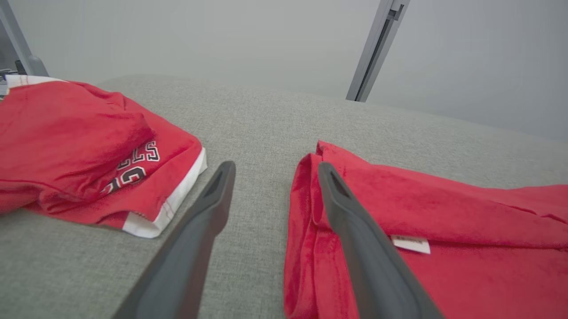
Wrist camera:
(1) In terms of distance from the camera, by what margin does the surface at column 223, row 59 exceed the surface at column 53, row 181?
A. 1.072 metres
B. 0.488 metres
C. 0.222 metres
Solution: B
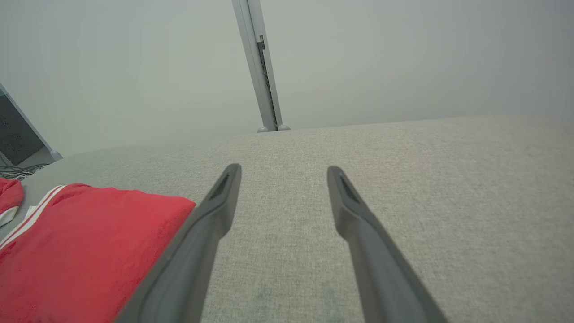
(2) In terms of distance from the camera, by what margin does the surface at column 268, row 67 exceed the surface at column 339, row 309?
A. 0.729 metres
B. 0.467 metres
C. 0.299 metres
Solution: B
